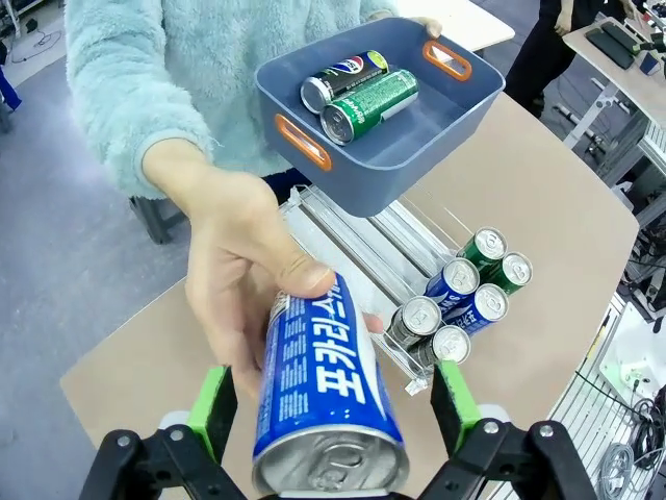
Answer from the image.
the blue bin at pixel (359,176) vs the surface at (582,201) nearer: the blue bin at pixel (359,176)
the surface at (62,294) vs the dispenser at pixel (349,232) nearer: the dispenser at pixel (349,232)
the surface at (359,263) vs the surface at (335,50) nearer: the surface at (335,50)
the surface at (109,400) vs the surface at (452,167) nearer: the surface at (109,400)
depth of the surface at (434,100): 19 inches
